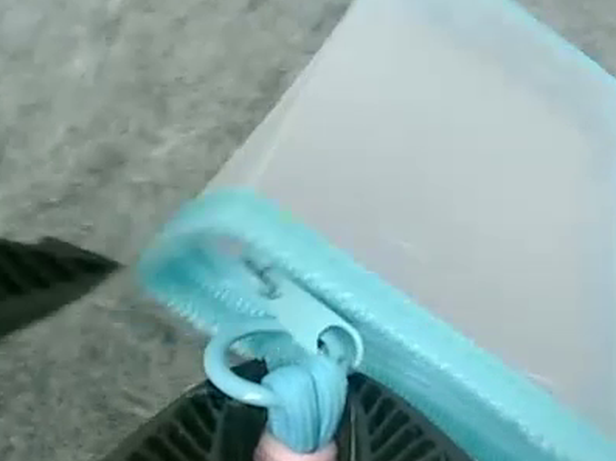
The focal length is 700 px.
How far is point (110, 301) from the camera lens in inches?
9.62

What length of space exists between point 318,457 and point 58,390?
140mm

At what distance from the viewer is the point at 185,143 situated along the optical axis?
0.881ft

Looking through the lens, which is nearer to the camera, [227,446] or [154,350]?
[227,446]

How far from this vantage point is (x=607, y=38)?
30.8 centimetres

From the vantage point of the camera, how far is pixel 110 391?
235 millimetres

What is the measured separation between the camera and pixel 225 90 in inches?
10.96

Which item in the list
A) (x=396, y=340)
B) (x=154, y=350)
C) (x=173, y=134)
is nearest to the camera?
(x=396, y=340)

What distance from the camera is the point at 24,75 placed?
10.64 inches

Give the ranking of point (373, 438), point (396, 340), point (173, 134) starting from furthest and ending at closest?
point (173, 134) > point (396, 340) > point (373, 438)

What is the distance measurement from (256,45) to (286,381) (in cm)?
19.2

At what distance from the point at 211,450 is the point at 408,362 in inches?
2.18

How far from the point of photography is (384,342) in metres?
0.15

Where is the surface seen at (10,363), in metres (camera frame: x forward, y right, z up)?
(0.235, -0.098, -0.044)

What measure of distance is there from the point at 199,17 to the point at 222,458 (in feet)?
0.72

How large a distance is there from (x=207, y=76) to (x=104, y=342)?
11.0cm

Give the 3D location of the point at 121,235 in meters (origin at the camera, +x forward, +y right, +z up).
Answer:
(0.253, -0.066, -0.002)

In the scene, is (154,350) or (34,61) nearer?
(154,350)

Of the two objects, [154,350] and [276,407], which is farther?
[154,350]

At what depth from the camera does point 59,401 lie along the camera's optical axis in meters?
0.23

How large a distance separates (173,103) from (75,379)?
10.9 centimetres

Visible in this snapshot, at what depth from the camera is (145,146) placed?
26.6 cm

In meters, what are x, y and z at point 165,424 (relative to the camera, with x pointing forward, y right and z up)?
(0.110, -0.022, -0.031)
